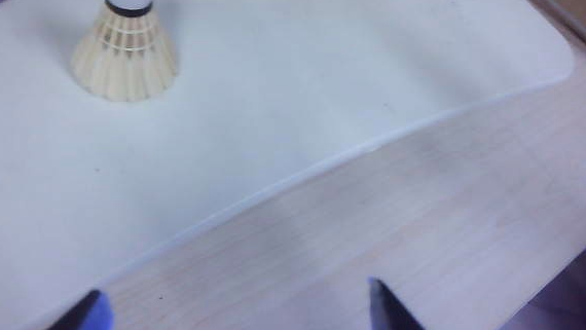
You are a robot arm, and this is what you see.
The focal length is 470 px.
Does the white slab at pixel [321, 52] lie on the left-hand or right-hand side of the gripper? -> Right.
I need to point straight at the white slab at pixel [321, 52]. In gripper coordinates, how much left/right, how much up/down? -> 0.037 m right; 0.063 m down.
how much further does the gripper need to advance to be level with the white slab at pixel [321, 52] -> 0.289 m.
